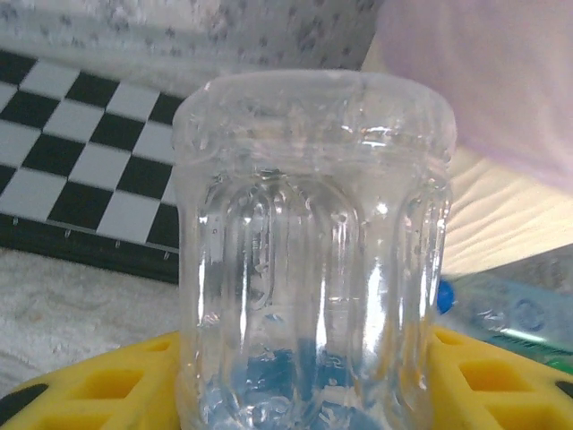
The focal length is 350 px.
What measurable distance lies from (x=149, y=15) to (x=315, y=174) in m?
0.44

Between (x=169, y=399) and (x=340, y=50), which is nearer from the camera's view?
(x=169, y=399)

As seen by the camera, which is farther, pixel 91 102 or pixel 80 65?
pixel 80 65

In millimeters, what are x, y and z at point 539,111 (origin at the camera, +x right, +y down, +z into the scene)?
(104, -44, 146)

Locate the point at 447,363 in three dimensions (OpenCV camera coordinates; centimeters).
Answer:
(3.1, 2.9, 6.9)

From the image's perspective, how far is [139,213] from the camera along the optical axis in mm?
295

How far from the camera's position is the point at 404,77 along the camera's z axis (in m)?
0.21

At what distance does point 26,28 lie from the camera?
400 millimetres

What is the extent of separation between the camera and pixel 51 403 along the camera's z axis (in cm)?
5.7

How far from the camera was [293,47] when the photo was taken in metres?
0.47

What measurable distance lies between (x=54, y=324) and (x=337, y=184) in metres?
0.31

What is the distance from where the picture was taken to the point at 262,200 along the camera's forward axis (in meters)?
0.07

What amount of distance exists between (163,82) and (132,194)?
17.9 centimetres

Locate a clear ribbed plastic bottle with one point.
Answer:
(313,233)

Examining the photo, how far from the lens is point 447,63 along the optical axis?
17.4cm

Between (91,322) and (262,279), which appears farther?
(91,322)

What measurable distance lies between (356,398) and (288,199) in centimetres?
4.1

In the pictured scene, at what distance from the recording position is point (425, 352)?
2.88 inches
